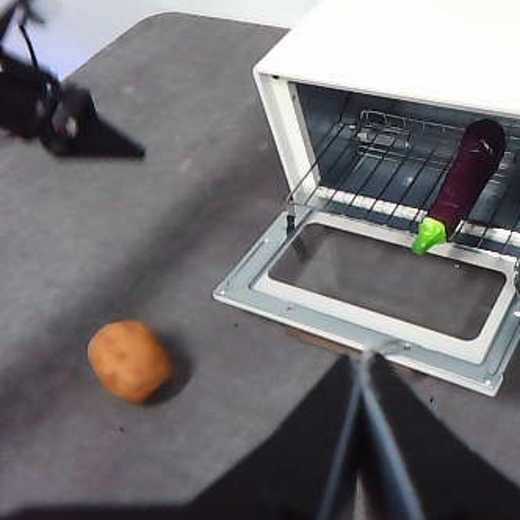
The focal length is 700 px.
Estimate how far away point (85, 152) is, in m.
0.636
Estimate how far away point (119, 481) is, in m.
0.606
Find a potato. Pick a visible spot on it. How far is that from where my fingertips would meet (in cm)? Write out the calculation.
Where the fingertips would meet: at (369, 403), depth ≈ 12.3 cm
Potato: at (129, 361), depth ≈ 62.9 cm
Forward = object depth - fingertip depth = 62.9 - 12.3 = 50.6 cm
Right of the fingertips ≈ -20.9 cm
Down from the fingertips ≈ 8.3 cm
Distance = √(forward² + right² + down²) = √(50.6² + (-20.9)² + 8.3²) = 55.4 cm
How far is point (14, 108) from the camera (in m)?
0.575
